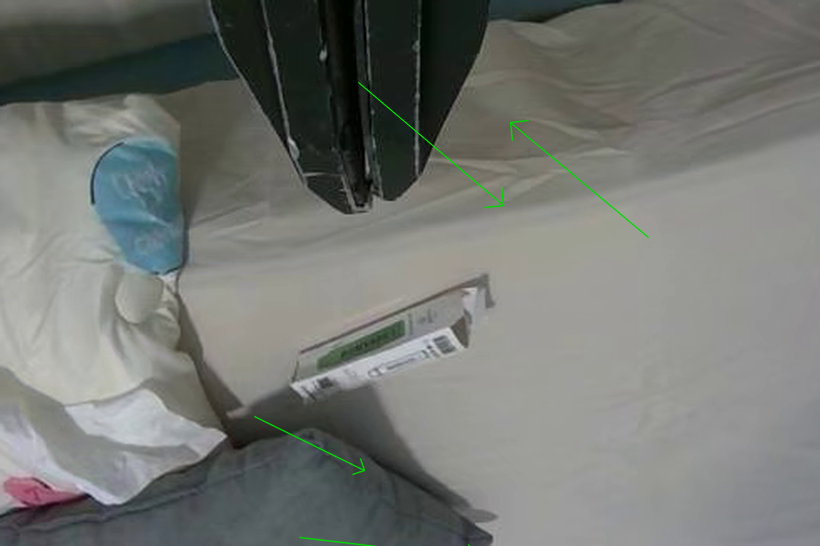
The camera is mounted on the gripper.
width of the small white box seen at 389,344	37 millimetres
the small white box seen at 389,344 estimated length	156 millimetres
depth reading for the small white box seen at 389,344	483 millimetres
